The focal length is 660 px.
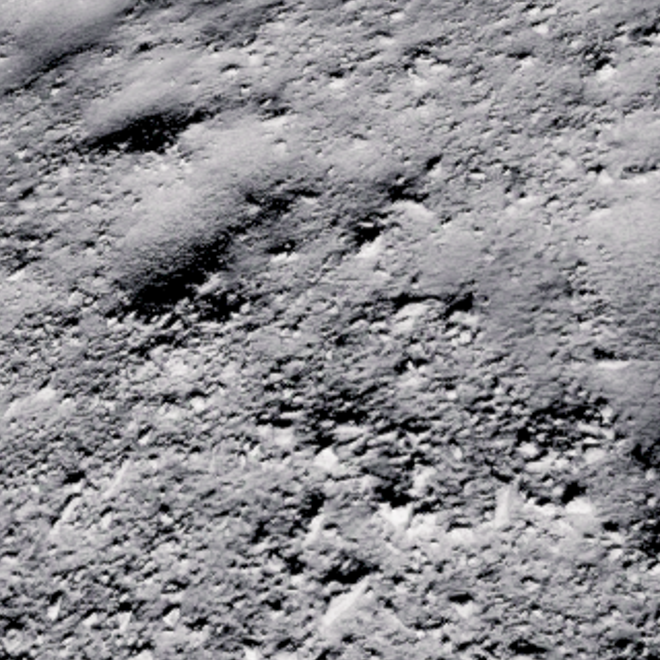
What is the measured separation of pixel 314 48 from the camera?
3.42 m

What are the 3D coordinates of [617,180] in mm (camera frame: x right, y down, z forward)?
(1119, -605, 2650)

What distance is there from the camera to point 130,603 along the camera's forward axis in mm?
2351

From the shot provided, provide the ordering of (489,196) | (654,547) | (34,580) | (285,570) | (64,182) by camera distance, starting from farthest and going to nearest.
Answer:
1. (64,182)
2. (489,196)
3. (34,580)
4. (285,570)
5. (654,547)

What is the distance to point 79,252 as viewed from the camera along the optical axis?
10.3 feet

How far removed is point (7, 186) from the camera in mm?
3485

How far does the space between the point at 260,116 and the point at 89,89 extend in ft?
4.07

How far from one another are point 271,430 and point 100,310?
1.04 m

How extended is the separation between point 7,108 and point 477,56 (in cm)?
284

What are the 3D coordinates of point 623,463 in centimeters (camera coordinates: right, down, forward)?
(89, 39, 222)

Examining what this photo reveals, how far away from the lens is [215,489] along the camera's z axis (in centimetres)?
246

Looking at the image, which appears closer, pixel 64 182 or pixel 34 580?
pixel 34 580

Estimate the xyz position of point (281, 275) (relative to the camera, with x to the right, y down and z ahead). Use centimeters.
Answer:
(-22, -25, 281)

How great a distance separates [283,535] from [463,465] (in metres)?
0.64

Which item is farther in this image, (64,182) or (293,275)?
(64,182)

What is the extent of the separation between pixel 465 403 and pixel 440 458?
8.4 inches

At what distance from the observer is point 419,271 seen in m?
2.67

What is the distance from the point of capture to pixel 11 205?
341cm

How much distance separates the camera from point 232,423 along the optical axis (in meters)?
2.56

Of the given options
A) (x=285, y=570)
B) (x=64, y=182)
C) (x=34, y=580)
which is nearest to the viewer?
(x=285, y=570)

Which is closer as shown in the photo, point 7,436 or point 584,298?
point 584,298

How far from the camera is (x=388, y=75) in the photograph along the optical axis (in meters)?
3.20

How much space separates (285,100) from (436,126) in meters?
0.82
